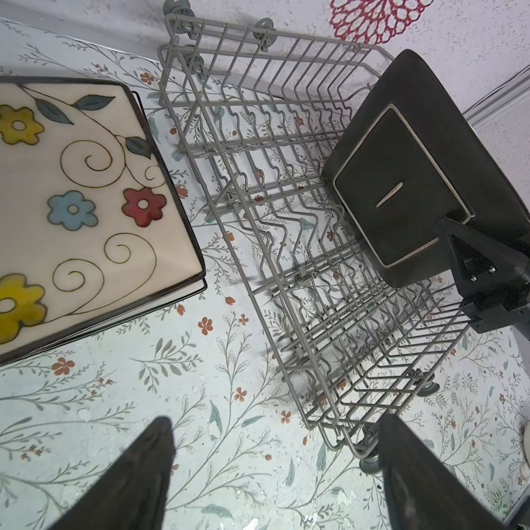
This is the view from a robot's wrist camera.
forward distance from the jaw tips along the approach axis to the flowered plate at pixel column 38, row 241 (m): 0.162
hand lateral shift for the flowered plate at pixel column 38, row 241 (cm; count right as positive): -19.1
